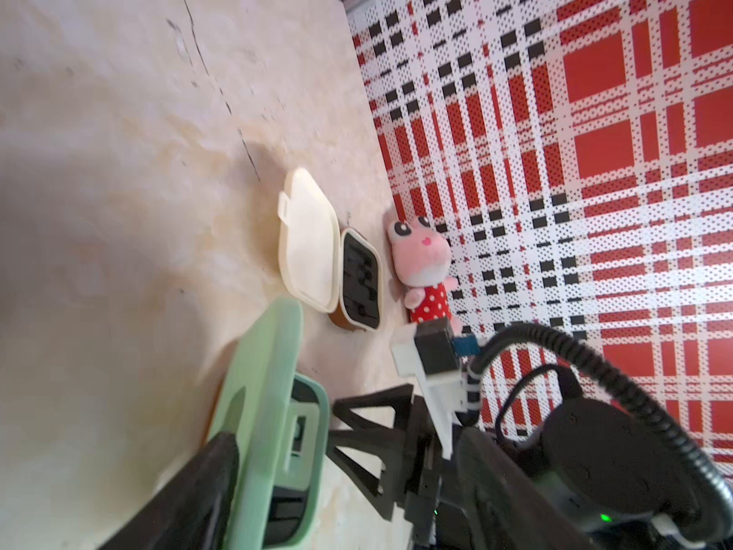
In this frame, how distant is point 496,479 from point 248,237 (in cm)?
21.8

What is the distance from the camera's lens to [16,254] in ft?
0.390

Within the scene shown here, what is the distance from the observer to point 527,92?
1.700 ft

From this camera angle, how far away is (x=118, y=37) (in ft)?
0.555

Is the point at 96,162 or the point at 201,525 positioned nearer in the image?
the point at 201,525

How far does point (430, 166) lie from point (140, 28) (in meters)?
0.500

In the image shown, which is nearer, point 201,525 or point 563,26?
point 201,525

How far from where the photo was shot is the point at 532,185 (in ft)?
1.838

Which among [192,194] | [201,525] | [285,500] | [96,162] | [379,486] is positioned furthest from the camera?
[379,486]

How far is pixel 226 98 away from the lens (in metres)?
0.239

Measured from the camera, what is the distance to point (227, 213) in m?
0.222

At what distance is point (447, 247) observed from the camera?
1.651 feet

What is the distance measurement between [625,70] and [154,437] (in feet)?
2.233

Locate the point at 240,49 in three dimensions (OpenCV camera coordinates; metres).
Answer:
(-0.112, -0.186, 0.263)

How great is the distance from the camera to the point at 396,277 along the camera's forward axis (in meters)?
0.522

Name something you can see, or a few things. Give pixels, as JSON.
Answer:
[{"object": "lid", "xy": [270, 381]}]

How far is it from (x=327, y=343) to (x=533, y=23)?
0.547 meters

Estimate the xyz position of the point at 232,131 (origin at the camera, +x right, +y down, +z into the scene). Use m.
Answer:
(-0.108, -0.108, 0.239)
